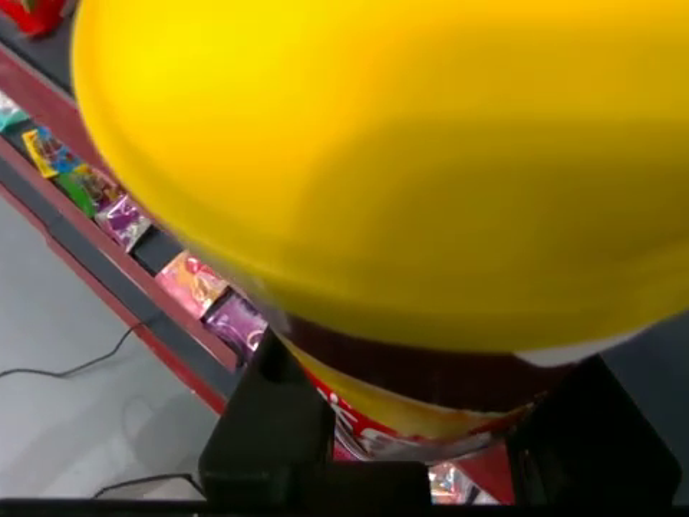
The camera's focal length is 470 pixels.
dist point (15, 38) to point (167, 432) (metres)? 0.956 metres.
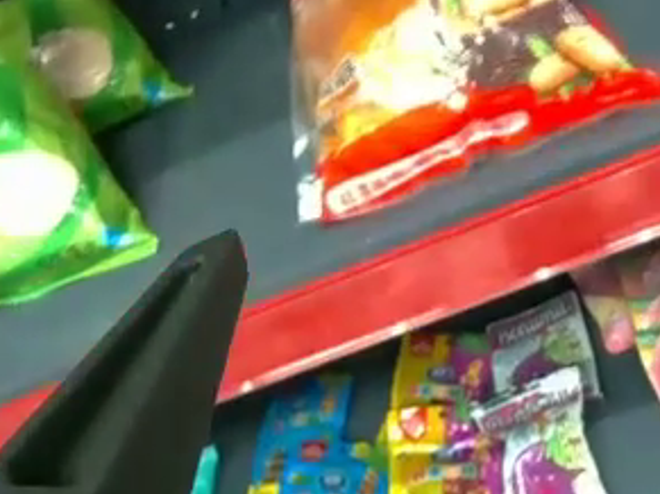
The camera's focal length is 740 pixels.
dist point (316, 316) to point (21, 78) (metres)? 0.226 metres.
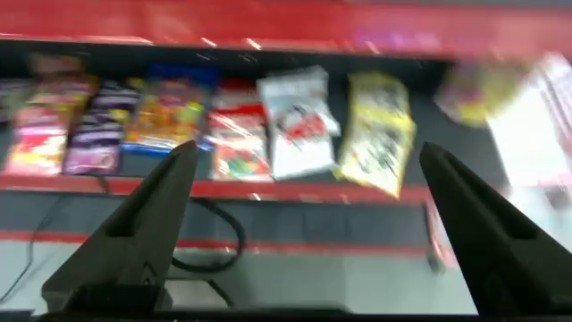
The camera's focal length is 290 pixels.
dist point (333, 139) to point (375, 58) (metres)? 0.225 metres.
